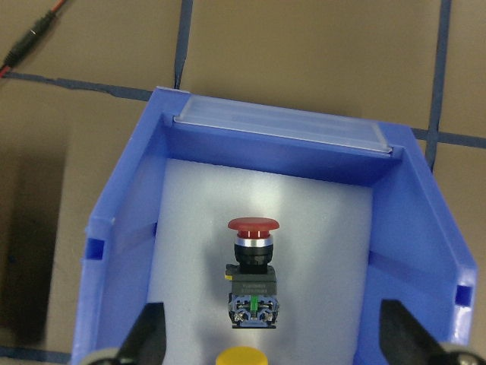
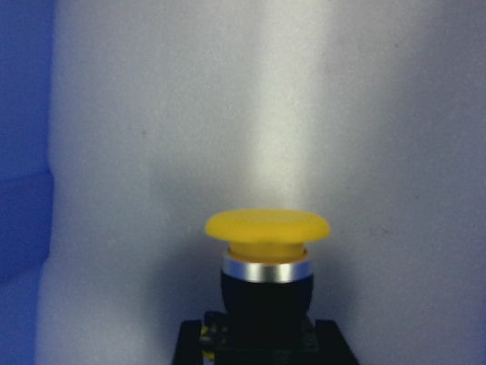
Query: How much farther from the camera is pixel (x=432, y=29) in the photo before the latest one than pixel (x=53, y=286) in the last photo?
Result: 17.0 cm.
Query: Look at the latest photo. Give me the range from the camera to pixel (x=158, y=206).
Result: About 15.6 cm.
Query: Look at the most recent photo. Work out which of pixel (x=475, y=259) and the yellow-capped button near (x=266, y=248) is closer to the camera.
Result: The yellow-capped button near (x=266, y=248).
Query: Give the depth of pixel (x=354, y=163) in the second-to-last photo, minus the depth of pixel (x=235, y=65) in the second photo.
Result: 11.4 cm.
